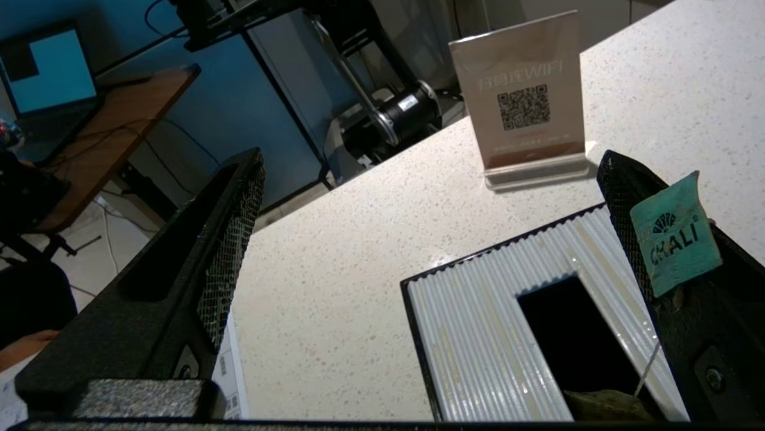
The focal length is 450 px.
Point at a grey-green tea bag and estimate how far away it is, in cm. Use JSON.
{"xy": [603, 404], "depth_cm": 17.0}
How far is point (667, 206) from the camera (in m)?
0.09
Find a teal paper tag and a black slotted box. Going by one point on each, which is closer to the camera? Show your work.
Teal paper tag: pixel (675, 236), depth: about 9.1 cm
Black slotted box: pixel (478, 333), depth: about 20.3 cm
Depths: 9.1 < 20.3
Closer: teal paper tag
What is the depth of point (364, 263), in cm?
45.2
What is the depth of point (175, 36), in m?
1.37
